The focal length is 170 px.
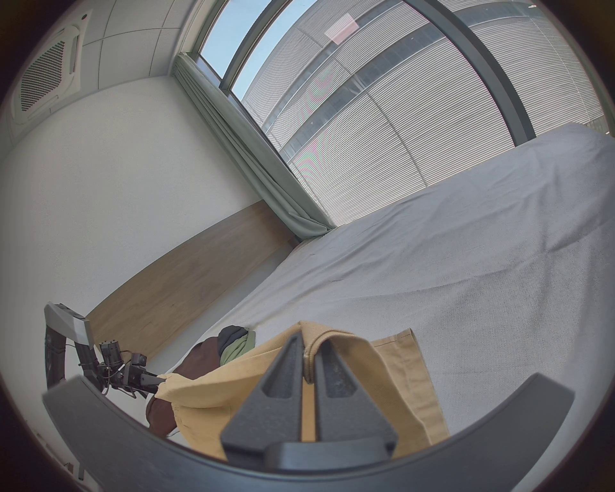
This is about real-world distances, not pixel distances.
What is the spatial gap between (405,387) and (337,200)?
42.20 inches

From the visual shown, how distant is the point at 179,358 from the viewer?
627mm

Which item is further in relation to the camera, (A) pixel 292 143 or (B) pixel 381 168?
(A) pixel 292 143

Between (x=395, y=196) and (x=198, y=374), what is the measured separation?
1187mm

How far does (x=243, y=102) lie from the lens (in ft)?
3.692

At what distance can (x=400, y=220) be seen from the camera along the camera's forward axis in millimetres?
555

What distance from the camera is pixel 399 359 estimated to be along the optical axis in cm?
16.8

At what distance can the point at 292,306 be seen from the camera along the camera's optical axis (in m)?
0.486

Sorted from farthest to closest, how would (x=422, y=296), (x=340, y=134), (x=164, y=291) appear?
(x=340, y=134) → (x=164, y=291) → (x=422, y=296)

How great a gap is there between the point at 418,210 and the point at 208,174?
52.51 inches

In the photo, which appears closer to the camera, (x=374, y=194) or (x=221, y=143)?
(x=374, y=194)

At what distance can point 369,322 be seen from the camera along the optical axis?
0.264 meters

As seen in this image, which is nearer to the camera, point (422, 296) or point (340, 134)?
point (422, 296)

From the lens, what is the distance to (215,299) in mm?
858

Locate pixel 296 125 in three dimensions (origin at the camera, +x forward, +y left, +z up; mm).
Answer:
(1005, 70, 849)

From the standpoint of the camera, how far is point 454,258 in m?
0.246

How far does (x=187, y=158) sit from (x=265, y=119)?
0.674 meters

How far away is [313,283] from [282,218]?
75.5 centimetres

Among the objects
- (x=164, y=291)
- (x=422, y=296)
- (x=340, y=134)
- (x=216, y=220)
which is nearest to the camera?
(x=422, y=296)

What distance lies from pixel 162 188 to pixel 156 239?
35.5cm

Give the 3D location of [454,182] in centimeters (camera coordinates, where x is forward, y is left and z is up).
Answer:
(50.8, -60.0, 26.3)

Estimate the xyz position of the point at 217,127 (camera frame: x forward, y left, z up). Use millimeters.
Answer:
(1066, 729, 965)

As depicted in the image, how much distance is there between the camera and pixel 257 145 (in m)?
1.032
